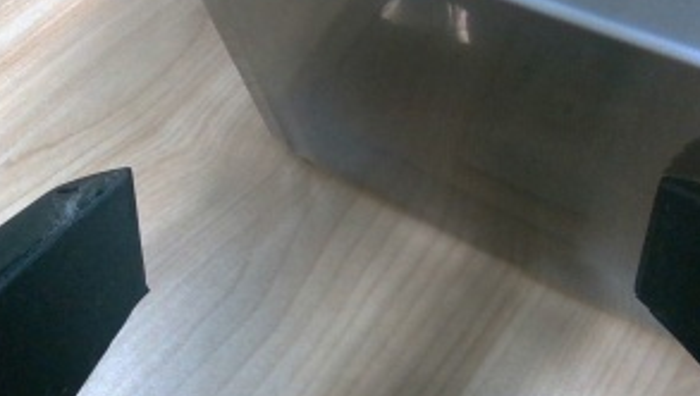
Out of the point at (223, 282) and the point at (68, 34), which one is the farther away?
the point at (68, 34)
Out of the point at (598, 285) and the point at (223, 230), which one is the farther away?
the point at (223, 230)
Out of the point at (443, 277) and the point at (698, 313), which one is the farther away?
the point at (443, 277)
How far does the point at (426, 280) lie from the point of view of this shot?
about 17 centimetres
In the actual world, the point at (698, 313) is how far from the point at (68, 34)?
about 24 centimetres
